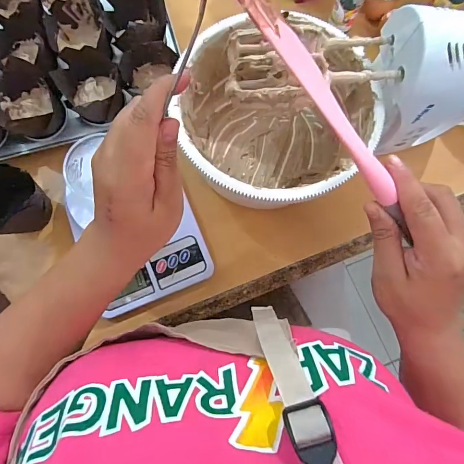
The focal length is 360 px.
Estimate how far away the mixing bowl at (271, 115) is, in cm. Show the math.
Edges: (169, 113), (384, 113)
Physical span ≈ 24.0 cm
Span in pixels = 384 - 169 = 215 px
Depth = focal length · physical span / span in pixels = 360 · 24.0 / 215 = 40.2 cm
